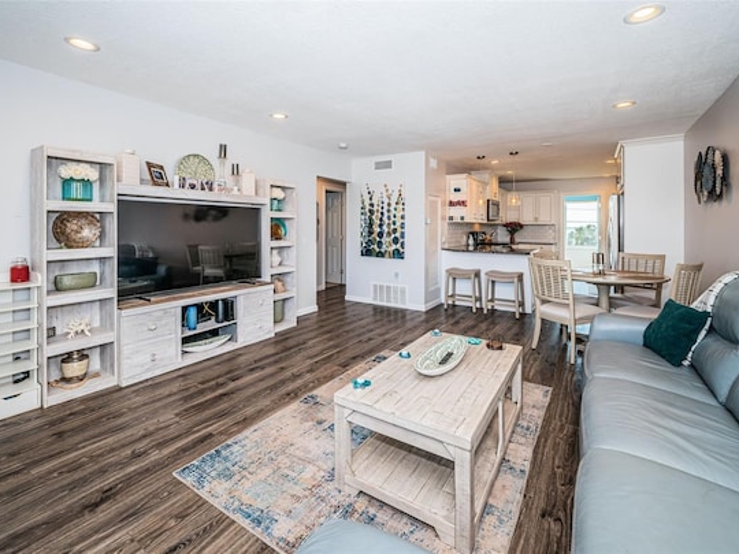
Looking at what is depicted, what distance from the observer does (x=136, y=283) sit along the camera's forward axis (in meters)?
3.34

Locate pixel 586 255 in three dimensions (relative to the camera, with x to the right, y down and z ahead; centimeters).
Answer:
(533, -54, 952)

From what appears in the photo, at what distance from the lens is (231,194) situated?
159 inches

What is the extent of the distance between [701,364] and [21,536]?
3.40 metres

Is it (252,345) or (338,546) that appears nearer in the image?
(338,546)

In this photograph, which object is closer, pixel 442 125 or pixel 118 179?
pixel 118 179

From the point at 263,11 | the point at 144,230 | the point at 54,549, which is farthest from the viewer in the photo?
the point at 144,230

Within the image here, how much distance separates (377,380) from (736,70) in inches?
141

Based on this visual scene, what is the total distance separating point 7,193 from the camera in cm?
276

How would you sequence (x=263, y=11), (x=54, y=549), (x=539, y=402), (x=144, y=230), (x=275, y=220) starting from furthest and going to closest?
(x=275, y=220), (x=144, y=230), (x=539, y=402), (x=263, y=11), (x=54, y=549)

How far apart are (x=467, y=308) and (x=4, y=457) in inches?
217

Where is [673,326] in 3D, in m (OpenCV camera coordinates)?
(1.87, 0.30, 2.39)

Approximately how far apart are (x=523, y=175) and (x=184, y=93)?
7518 mm

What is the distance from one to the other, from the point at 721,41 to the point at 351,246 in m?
5.08

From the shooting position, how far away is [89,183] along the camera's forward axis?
3.03 meters

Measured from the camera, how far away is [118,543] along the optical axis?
154 cm

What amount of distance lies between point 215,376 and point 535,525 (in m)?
2.61

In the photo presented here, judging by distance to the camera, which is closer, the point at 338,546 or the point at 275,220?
the point at 338,546

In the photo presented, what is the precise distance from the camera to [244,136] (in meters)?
4.57

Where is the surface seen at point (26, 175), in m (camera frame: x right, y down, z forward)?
(-2.57, -0.76, 2.84)

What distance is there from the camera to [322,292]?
762cm

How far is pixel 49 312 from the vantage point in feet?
9.83

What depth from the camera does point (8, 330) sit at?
2.58 m
